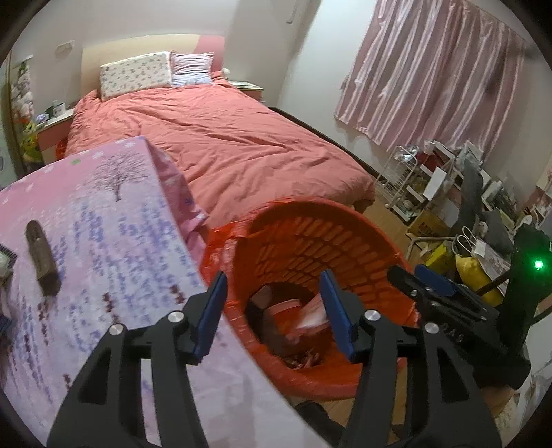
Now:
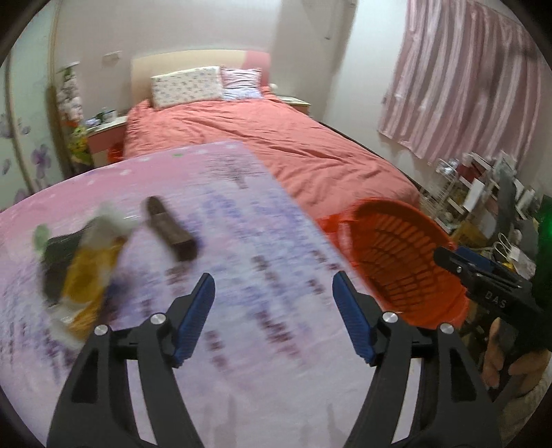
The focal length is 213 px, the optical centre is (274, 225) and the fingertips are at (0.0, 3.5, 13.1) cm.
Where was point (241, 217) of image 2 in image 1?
[104, 241]
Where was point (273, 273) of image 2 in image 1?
[118, 316]
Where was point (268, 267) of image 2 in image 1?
[115, 309]
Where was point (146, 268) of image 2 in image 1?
[26, 301]
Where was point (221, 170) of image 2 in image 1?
[107, 177]
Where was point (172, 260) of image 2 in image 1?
[41, 294]
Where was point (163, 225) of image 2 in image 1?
[38, 253]
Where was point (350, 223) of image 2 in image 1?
[239, 240]
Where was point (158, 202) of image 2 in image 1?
[38, 225]
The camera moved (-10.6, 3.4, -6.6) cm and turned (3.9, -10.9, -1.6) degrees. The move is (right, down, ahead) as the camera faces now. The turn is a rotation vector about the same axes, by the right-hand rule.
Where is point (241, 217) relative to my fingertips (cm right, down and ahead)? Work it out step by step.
In image 1: (104, 241)
Lens distortion: too large to triangulate
Estimated depth ≈ 26.9 cm
Right of the camera = (x − centre x) × depth ÷ focal length = (241 − 274) × 26.9 ÷ 213 = -4.2 cm
Down from the camera = (y − centre y) × depth ÷ focal length = (217 − 225) × 26.9 ÷ 213 = -1.0 cm
From the fingertips = (right, down, depth) − fingertips = (-4.2, -1.0, 26.9) − (0.0, 3.5, 13.1) = (-4.2, -4.5, 13.8) cm
Is that point where the fingertips would close? no
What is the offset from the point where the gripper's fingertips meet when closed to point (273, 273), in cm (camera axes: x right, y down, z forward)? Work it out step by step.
In image 1: (118, 316)
Lens distortion: too large to triangulate
Estimated depth ≈ 21.6 cm
Right of the camera = (x − centre x) × depth ÷ focal length = (273 − 274) × 21.6 ÷ 213 = -0.1 cm
Down from the camera = (y − centre y) × depth ÷ focal length = (273 − 225) × 21.6 ÷ 213 = 4.9 cm
From the fingertips = (right, down, depth) − fingertips = (-0.1, 4.9, 21.6) − (0.0, 3.5, 13.1) = (-0.1, 1.4, 8.5) cm
Is that point where the fingertips would close? no
